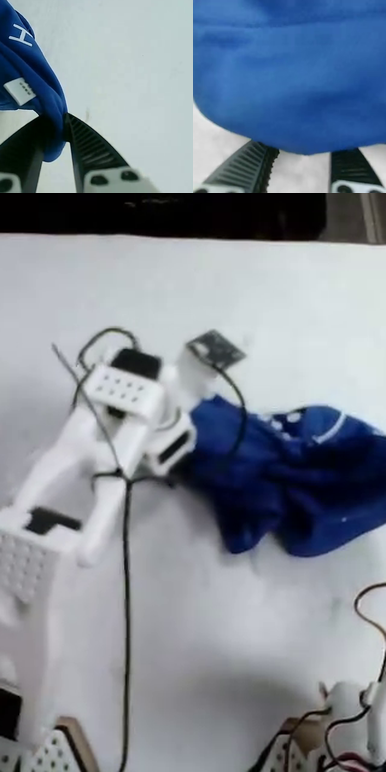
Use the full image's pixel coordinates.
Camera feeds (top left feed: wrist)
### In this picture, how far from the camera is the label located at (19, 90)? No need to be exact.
12 centimeters

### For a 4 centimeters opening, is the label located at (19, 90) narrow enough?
yep

